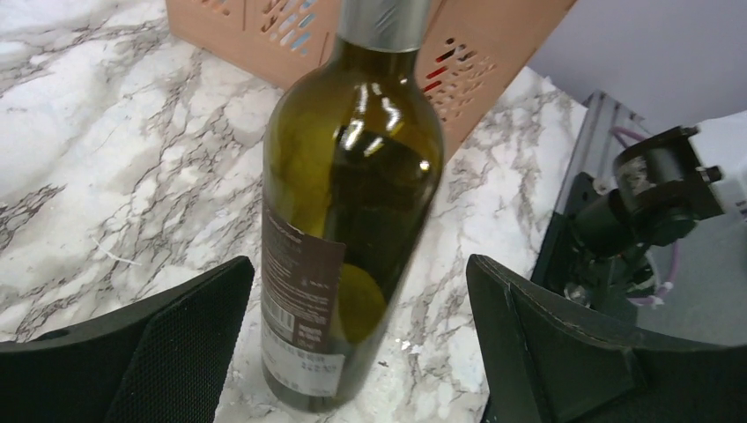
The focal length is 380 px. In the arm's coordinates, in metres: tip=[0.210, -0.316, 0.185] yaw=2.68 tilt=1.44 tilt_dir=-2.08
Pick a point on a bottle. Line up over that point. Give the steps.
Bottle: pixel (353, 138)
Where the gripper would land: (356, 267)
Error right in the picture: about -0.013 m
Error up in the picture: about 0.027 m
Picture right, in the arm's axes = (cos(yaw), sin(yaw)) = (cos(2.68), sin(2.68)) = (-0.895, 0.445)
Picture up, in the arm's axes = (-sin(yaw), cos(yaw)) = (-0.445, -0.895)
Move = error right * picture right + error up * picture up = -0.013 * (-0.895, 0.445) + 0.027 * (-0.445, -0.895) = (0.000, -0.030) m
Goal = tip + move = (0.210, -0.316) + (0.000, -0.030) = (0.210, -0.346) m
Length of the move = sqrt(0.000^2 + (-0.030)^2) = 0.030 m
Already lined up (within 0.02 m)? 0.030 >= 0.02, so no
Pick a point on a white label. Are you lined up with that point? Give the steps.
White label: pixel (306, 370)
Where the gripper would land: (356, 267)
Error right in the picture: about -0.006 m
Error up in the picture: about -0.026 m
Picture right, in the arm's axes = (cos(yaw), sin(yaw)) = (cos(2.68), sin(2.68)) = (-0.895, 0.445)
Picture up, in the arm's axes = (-sin(yaw), cos(yaw)) = (-0.445, -0.895)
Move = error right * picture right + error up * picture up = -0.006 * (-0.895, 0.445) + (-0.026) * (-0.445, -0.895) = (0.017, 0.021) m
Goal = tip + move = (0.210, -0.316) + (0.017, 0.021) = (0.227, -0.295) m
Length of the move = sqrt(0.017^2 + 0.021^2) = 0.027 m
Lined up (within 0.02 m)? 0.027 >= 0.02, so no
